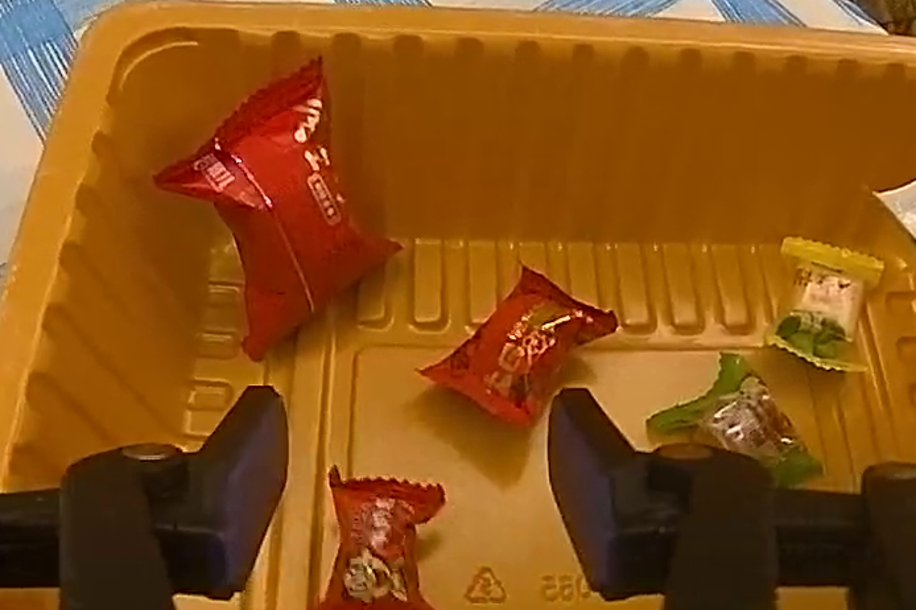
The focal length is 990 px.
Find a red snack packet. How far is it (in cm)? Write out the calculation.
Location: (265, 170)
Edges: (232, 113), (331, 299)
Span in the image = √((331 − 232)² + (299 − 113)²) = 211 px
True span ≈ 5.5 cm
Depth = focal length × true span / span in the image = 990 × 5.5 / 211 = 25.8 cm
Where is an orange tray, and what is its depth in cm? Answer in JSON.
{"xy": [632, 159], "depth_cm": 27.2}
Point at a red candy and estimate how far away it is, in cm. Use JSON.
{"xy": [368, 600], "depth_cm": 20.5}
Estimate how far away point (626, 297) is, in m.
0.278
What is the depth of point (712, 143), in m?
0.269
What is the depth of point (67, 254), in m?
0.206
